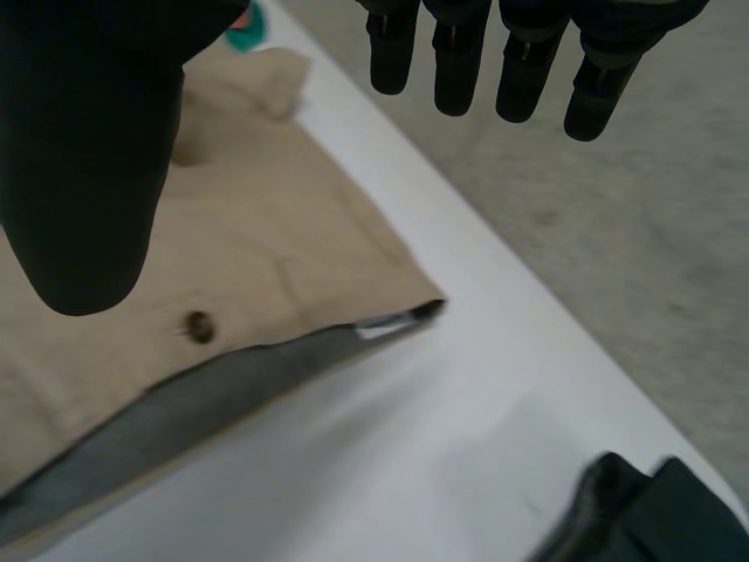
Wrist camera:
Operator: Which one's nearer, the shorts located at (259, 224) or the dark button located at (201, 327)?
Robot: The dark button.
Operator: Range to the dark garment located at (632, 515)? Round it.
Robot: 29 centimetres.
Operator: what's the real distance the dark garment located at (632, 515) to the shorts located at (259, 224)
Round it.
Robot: 31 centimetres.
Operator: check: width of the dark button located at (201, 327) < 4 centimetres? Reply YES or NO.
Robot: YES.
